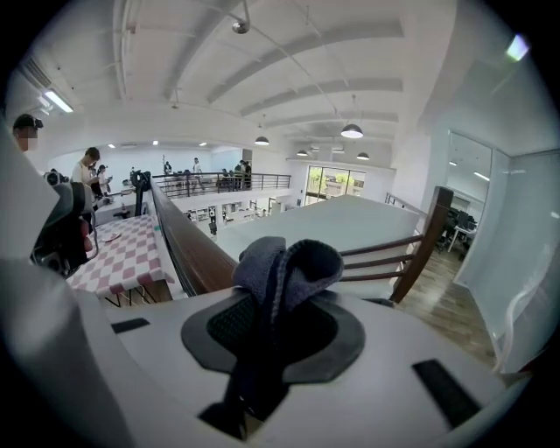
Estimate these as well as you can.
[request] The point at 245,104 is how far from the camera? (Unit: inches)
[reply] From the lens, the point at 245,104 is about 148.6 in away.
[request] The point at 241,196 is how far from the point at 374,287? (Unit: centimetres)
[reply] Measured in 3D, the distance from the point at 374,287 to the point at 241,196 is 605.1 cm.
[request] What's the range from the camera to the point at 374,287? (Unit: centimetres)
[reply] The point at 374,287 is at a depth of 124.8 cm.
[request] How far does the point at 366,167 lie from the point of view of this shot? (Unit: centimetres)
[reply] The estimated depth of the point at 366,167 from the camera is 534.9 cm.
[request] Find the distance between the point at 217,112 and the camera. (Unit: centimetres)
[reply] The camera is separated from the point at 217,112 by 386.0 cm.
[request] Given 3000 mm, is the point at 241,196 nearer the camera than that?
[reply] No.
